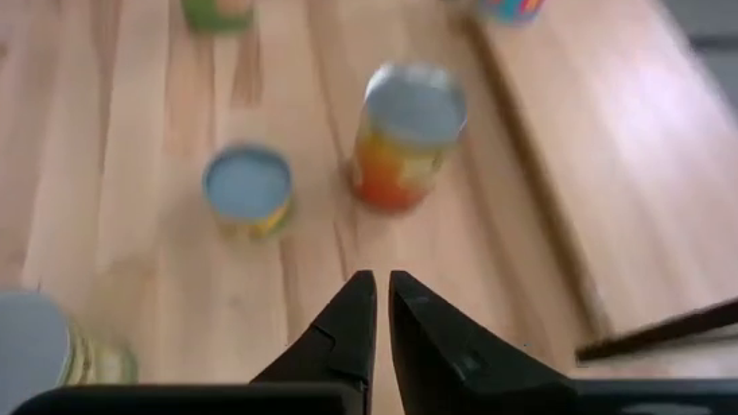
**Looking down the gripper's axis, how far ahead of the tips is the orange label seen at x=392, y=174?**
~19.3 centimeters

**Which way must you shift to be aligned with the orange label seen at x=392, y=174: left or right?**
right

